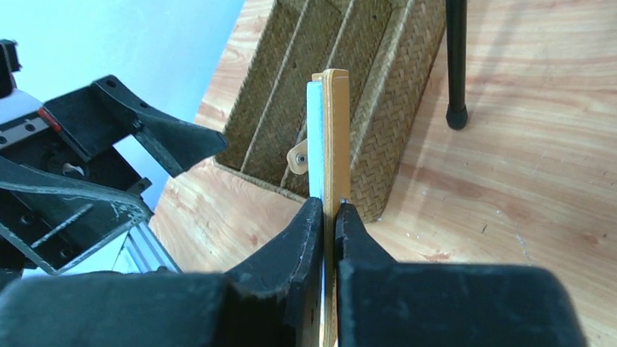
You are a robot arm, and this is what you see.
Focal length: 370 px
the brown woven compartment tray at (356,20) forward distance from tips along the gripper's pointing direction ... 29 cm
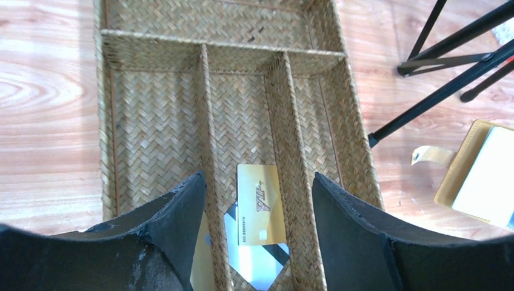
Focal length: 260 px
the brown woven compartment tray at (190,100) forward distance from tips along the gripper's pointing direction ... 14 cm
